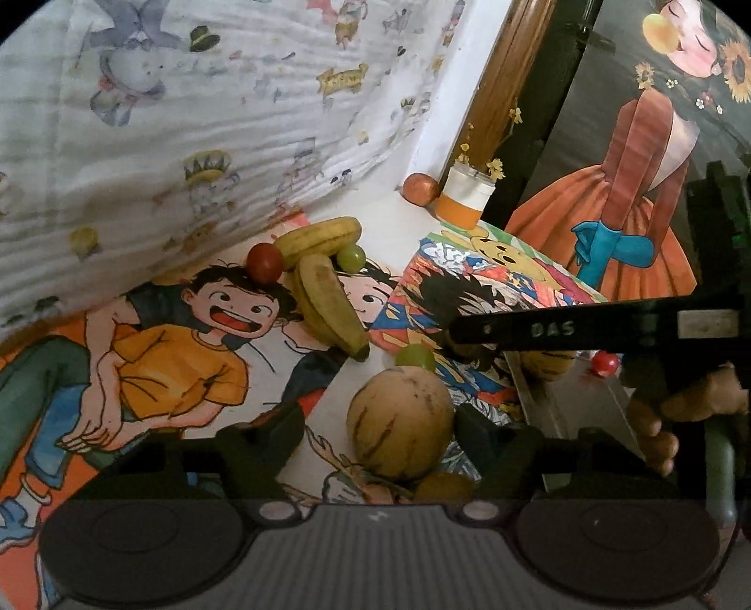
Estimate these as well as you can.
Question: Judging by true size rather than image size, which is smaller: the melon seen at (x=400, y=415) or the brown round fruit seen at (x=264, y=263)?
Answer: the brown round fruit

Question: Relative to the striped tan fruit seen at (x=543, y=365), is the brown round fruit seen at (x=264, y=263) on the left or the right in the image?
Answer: left

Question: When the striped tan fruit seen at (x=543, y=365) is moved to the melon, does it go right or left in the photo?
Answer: left

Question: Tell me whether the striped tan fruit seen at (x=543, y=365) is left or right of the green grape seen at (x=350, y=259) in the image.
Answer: right

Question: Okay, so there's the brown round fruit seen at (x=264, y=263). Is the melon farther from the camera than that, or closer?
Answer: closer

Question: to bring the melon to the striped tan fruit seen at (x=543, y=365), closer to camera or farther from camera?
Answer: farther

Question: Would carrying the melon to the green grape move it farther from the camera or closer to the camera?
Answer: farther

